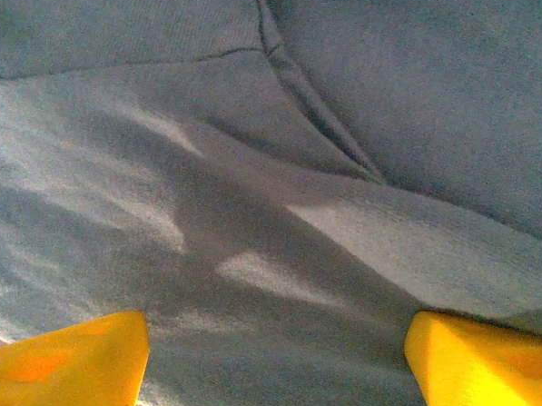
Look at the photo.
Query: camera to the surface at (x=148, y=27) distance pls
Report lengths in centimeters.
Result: The surface at (x=148, y=27) sits about 8.5 centimeters away.
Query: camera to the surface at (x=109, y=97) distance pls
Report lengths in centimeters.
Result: The surface at (x=109, y=97) sits about 9.3 centimeters away.
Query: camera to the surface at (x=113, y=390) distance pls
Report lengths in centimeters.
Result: The surface at (x=113, y=390) sits about 7.8 centimeters away.
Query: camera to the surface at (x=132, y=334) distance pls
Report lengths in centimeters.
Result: The surface at (x=132, y=334) sits about 8.6 centimeters away.
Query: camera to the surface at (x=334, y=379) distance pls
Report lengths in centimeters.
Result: The surface at (x=334, y=379) sits about 10.0 centimeters away.
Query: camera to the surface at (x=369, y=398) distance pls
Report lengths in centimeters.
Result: The surface at (x=369, y=398) sits about 9.9 centimeters away.
